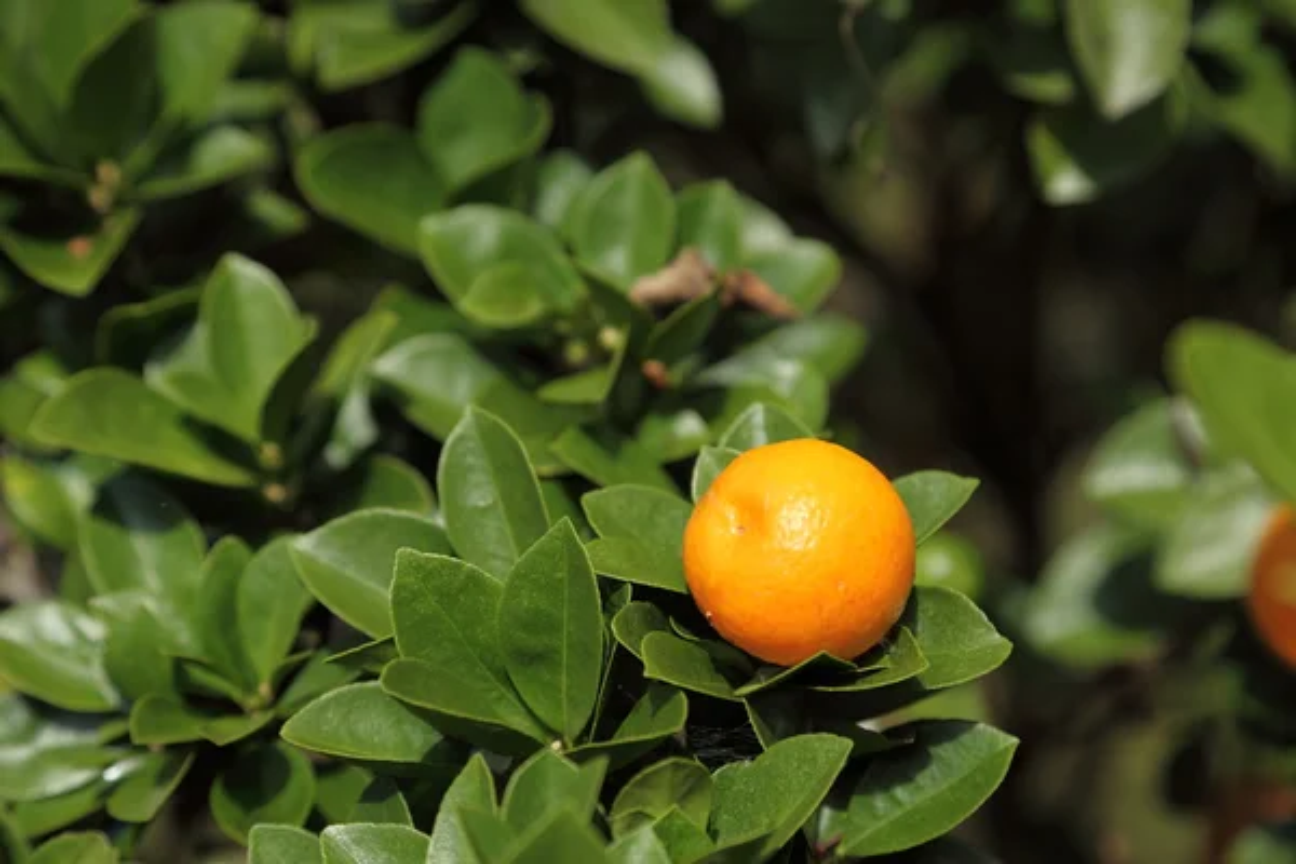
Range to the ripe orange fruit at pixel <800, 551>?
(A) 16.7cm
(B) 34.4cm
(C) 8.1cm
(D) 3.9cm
B
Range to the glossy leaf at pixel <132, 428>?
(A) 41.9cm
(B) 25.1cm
A
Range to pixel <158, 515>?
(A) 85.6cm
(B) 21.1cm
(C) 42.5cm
C
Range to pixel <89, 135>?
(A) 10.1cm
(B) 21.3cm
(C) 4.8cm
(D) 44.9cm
D
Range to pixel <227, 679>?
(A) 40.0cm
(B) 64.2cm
A
